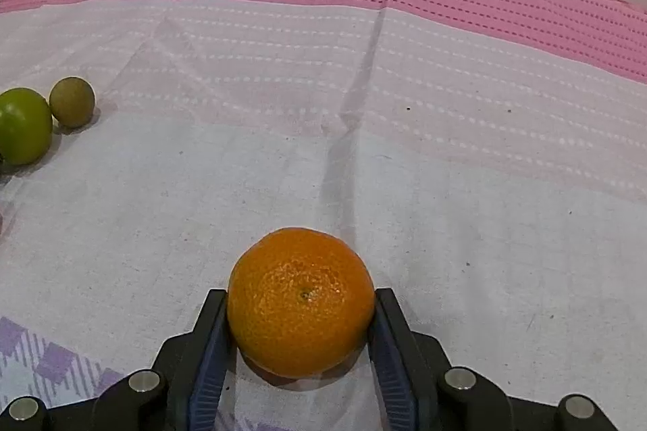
* **breadth of the orange seen at (299, 298):** 4.0 centimeters
* **the orange seen at (299, 298) ↔ the green fruit seen at (17, 118) distance:** 14.8 centimeters
* **the green fruit seen at (17, 118) camera distance:** 15.2 centimeters
